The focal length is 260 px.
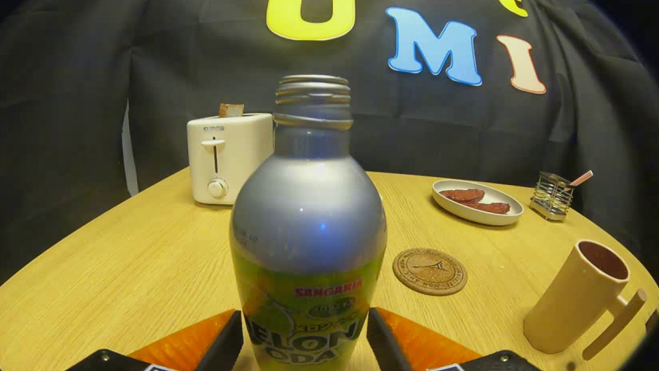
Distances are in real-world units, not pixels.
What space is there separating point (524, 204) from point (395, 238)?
15.54 inches

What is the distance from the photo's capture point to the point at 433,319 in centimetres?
17.0

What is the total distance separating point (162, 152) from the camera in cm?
67.9

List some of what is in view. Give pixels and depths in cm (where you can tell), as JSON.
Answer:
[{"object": "table", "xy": [108, 274], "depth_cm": 19.3}, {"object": "melon soda bottle", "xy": [307, 250], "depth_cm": 7.6}, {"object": "cup", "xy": [574, 297]}]

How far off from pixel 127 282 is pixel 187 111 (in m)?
0.61

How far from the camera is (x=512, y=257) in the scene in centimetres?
26.5

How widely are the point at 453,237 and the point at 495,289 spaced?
0.12 meters

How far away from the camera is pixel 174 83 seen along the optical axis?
611 millimetres

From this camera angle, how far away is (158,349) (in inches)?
2.80

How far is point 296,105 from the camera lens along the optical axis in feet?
0.27

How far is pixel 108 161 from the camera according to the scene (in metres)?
0.57

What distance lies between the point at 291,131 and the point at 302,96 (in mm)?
14

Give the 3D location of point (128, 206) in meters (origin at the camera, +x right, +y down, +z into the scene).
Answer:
(-0.365, 0.033, 0.373)

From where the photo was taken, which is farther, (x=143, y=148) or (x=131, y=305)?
(x=143, y=148)

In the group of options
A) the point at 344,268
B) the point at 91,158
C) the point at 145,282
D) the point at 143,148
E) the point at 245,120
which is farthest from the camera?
the point at 143,148

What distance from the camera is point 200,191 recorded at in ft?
1.17

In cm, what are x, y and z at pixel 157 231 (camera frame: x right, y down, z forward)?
(-23.1, 6.6, 29.2)

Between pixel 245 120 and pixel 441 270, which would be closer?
pixel 441 270
